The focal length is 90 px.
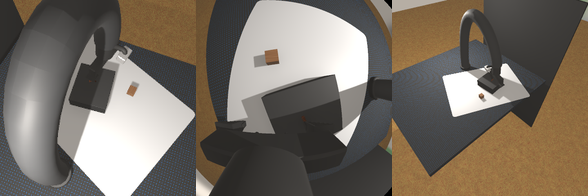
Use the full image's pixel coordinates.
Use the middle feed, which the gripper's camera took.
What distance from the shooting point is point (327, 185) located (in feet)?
1.020

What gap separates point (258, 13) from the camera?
16.2cm

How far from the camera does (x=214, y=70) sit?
173 mm

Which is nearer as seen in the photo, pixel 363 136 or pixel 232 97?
pixel 232 97

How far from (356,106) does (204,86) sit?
178.1 centimetres

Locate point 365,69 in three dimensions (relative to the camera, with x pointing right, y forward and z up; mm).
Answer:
(264, 235, 101)

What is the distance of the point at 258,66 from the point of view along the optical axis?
19.2 cm

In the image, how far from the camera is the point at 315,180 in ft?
1.212

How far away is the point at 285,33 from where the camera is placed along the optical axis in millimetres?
187

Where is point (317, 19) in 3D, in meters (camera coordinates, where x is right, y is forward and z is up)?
(0.085, 0.189, 0.241)

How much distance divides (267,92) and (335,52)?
221 millimetres

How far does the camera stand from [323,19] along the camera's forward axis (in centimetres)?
19.1

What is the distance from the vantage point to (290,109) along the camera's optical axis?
0.163 meters

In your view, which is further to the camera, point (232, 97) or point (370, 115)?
point (370, 115)

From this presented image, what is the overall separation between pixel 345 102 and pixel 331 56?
13.7cm

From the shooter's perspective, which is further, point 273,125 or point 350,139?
point 350,139

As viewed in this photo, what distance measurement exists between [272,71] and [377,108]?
0.458m
